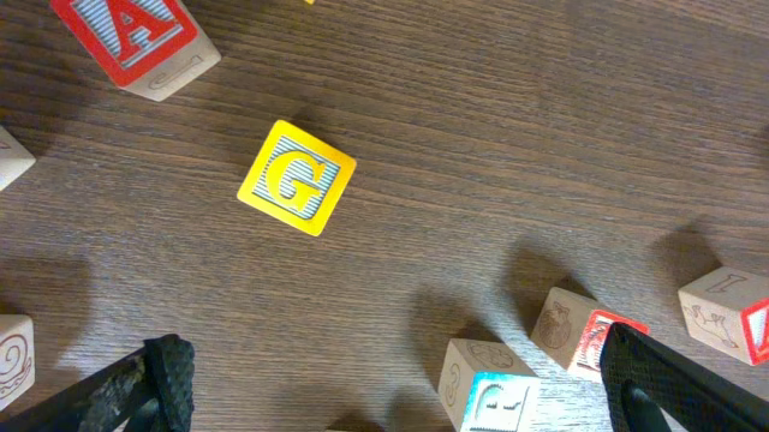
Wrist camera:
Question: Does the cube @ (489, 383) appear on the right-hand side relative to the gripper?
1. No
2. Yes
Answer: 2

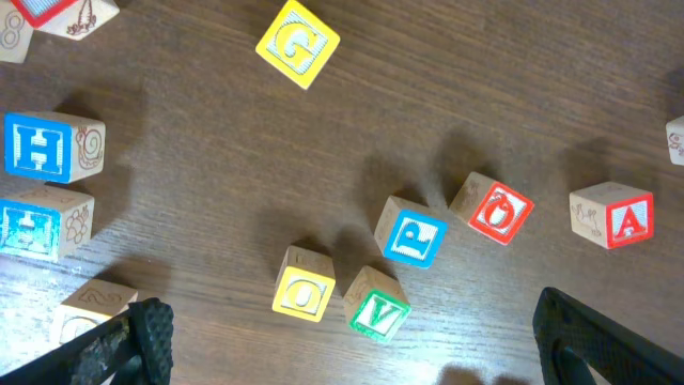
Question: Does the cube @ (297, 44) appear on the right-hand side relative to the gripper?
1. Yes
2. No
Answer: 2

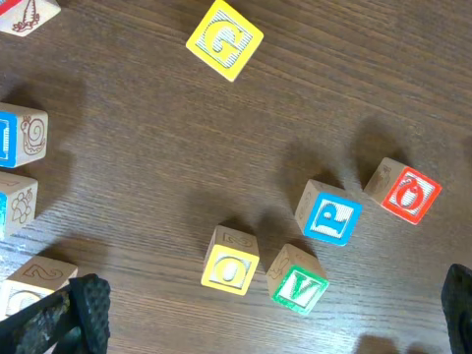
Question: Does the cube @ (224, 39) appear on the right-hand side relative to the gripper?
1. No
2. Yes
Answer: 1

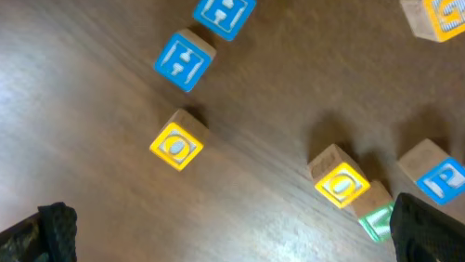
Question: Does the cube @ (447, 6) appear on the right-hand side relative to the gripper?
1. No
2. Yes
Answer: 2

